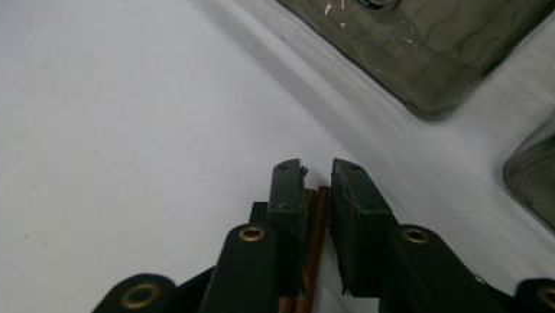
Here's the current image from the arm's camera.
[request] How far away does pixel (210, 169) sit from the point where this was shot?
[reply] 119 mm
[request] How far away does pixel (393, 176) sit from the point where this was shot?
[reply] 114 mm
[request] How far away does pixel (493, 80) sit from the point where this was shot?
[reply] 126 mm
[request] How far away does pixel (476, 116) sit from the point where this was shot?
[reply] 121 mm
[request] How far away does pixel (382, 41) sit from the point where this was shot?
[reply] 109 mm
[request] How far away does pixel (116, 137) sit from the point where this was shot?
[reply] 126 mm
